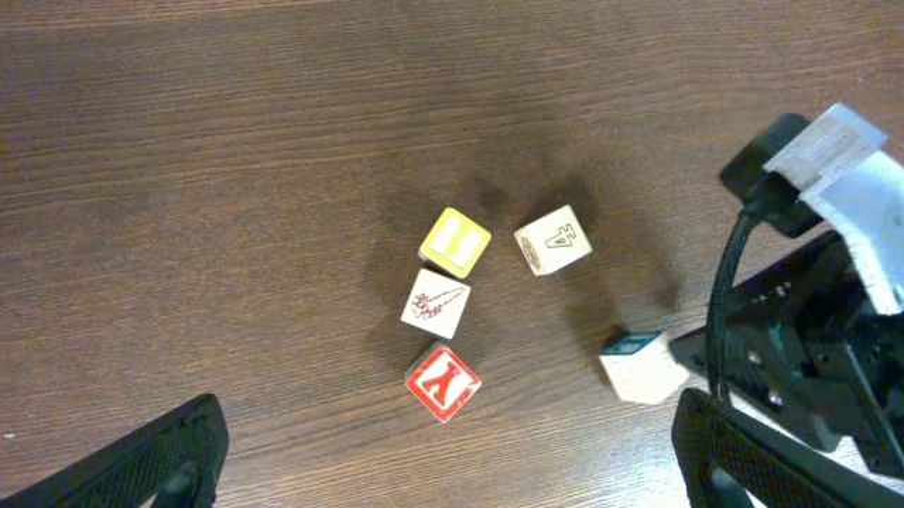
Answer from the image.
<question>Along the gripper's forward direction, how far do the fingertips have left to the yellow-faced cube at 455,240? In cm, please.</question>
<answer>15.9 cm.</answer>
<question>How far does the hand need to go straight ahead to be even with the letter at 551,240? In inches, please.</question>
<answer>6.5 in.</answer>
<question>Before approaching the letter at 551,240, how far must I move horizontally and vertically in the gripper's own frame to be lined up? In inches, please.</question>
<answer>2.2 in right / 1.4 in down.</answer>
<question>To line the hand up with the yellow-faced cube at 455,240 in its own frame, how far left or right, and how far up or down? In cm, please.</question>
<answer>0.1 cm right / 3.2 cm down.</answer>
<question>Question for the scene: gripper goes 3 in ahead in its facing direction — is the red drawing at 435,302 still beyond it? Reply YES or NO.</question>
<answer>YES.</answer>
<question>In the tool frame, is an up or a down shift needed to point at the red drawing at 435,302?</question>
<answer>Down.</answer>
